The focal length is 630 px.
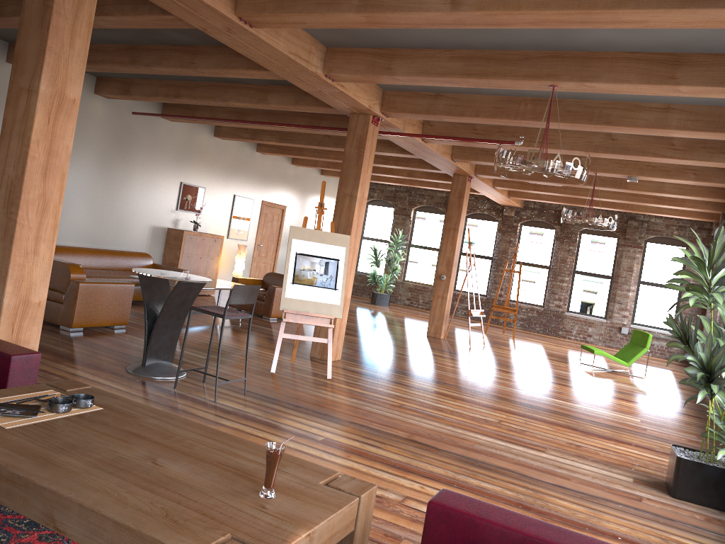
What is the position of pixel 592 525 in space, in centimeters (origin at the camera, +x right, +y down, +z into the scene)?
(142, 175, 388)

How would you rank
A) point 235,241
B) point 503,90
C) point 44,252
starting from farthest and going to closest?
1. point 235,241
2. point 503,90
3. point 44,252

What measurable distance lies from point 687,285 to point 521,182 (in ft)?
27.4

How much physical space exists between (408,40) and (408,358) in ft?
15.5

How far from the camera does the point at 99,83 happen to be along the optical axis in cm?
974

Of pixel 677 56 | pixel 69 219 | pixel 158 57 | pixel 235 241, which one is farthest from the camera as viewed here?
pixel 235 241

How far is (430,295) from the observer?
1689 centimetres

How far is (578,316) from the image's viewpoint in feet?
50.1

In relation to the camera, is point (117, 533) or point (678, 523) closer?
point (117, 533)

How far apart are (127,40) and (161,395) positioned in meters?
4.38

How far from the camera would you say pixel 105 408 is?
2856mm

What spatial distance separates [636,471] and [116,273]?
7744mm

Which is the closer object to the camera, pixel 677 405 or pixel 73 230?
pixel 677 405

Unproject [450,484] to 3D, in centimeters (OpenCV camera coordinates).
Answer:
(59, 161, 417)

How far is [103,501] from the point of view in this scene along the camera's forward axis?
196 centimetres

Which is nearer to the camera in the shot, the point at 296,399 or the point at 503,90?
the point at 296,399

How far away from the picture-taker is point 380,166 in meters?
12.7

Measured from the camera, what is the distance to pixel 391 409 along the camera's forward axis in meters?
5.89

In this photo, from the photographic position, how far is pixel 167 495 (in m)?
2.08

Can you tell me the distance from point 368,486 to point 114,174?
9187mm

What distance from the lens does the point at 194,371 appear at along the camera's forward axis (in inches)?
240

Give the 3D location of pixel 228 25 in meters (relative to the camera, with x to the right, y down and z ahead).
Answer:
(-1.10, -1.79, 5.16)

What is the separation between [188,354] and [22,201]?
3.40 metres
